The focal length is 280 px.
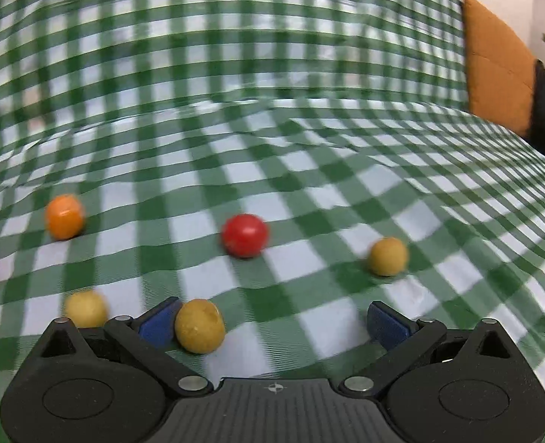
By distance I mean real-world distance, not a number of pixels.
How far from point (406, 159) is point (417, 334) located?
30.6 cm

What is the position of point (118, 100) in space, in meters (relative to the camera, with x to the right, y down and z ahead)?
(-0.253, -0.203, 0.384)

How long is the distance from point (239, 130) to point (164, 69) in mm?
198

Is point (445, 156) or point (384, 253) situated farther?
point (445, 156)

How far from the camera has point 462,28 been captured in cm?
53.1

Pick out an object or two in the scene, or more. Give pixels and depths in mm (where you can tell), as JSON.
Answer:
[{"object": "red fruit", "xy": [245, 234], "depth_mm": 175}, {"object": "yellow fruit", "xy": [200, 332], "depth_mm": 117}, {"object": "orange cushion", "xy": [497, 70]}]

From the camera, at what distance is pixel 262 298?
0.15 meters

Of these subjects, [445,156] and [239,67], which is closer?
[445,156]

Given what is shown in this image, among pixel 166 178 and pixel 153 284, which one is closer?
pixel 153 284

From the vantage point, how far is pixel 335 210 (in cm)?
22.5

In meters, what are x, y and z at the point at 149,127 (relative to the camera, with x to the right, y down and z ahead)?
(-0.163, -0.126, 0.336)

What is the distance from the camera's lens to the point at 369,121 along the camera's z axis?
0.42 m

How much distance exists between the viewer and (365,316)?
0.485ft

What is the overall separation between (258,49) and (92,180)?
1.139ft

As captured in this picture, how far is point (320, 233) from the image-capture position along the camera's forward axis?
20.4 centimetres

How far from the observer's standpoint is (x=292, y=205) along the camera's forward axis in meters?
0.23

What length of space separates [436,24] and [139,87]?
2.356ft

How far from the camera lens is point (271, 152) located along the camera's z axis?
11.48 inches
